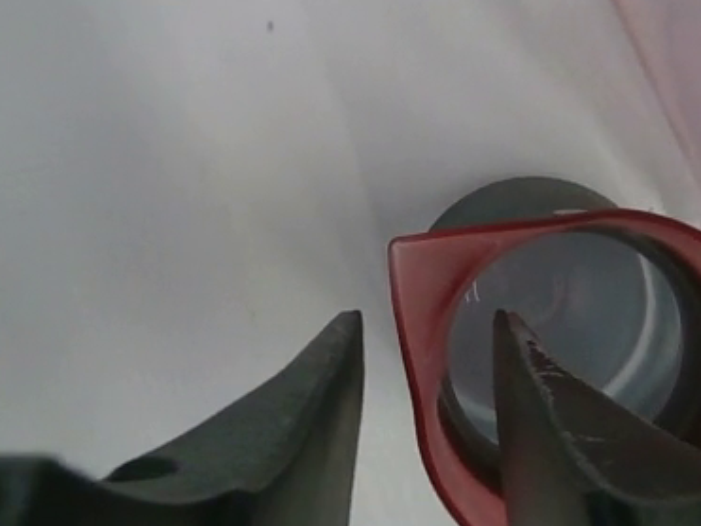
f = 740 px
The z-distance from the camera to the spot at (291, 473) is 8 cm.
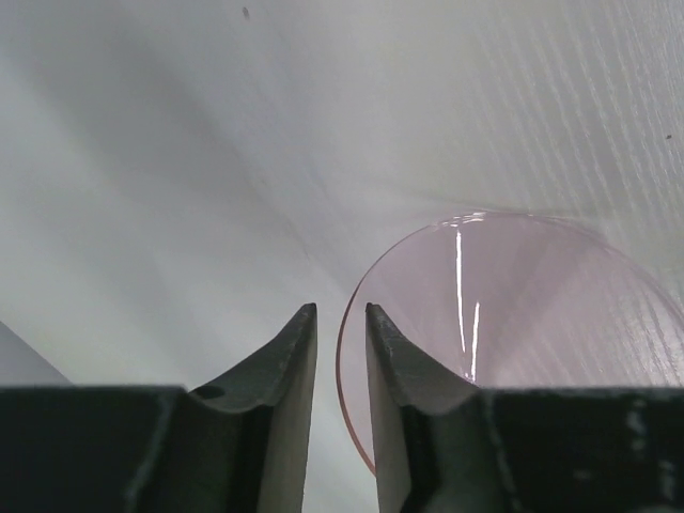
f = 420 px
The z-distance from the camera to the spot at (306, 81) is 16 cm.
